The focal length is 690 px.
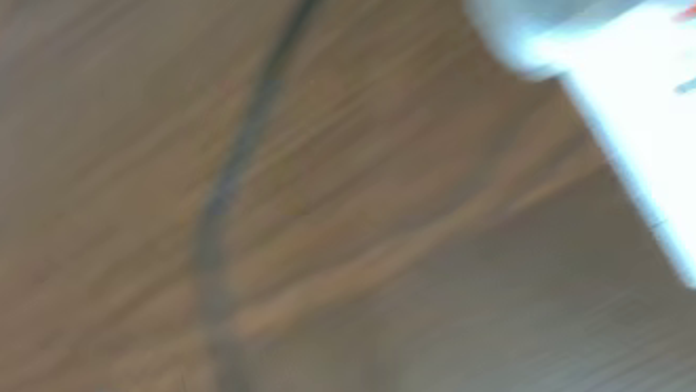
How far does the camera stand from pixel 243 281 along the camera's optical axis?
1.145ft

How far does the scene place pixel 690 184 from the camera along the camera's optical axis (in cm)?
24.4

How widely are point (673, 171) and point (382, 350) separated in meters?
0.152

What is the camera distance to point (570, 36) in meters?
0.236

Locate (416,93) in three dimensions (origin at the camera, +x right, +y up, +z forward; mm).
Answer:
(33, 47, 316)

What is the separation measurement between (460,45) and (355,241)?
0.103m

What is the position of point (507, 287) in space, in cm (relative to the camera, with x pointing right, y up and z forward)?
(7.0, -4.0, 29.5)

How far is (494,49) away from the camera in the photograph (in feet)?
0.987

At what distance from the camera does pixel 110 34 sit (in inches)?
15.31

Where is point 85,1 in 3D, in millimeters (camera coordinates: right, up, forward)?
(-142, 107, 397)

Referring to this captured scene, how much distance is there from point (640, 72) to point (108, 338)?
0.297 metres

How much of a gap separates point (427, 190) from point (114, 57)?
191mm

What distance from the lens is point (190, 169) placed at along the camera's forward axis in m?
0.364

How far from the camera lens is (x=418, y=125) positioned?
0.315m

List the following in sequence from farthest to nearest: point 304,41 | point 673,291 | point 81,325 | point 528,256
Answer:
point 81,325 → point 304,41 → point 528,256 → point 673,291

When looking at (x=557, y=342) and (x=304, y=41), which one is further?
(x=304, y=41)

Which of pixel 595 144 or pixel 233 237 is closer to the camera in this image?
pixel 595 144

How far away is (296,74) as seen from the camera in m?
0.341

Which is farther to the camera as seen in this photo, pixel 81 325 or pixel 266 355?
pixel 81 325

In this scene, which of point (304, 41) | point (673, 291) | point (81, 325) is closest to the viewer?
point (673, 291)

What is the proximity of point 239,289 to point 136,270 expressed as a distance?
62 mm

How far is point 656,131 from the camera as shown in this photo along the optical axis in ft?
0.821

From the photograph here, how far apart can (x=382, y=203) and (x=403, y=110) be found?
4.4cm
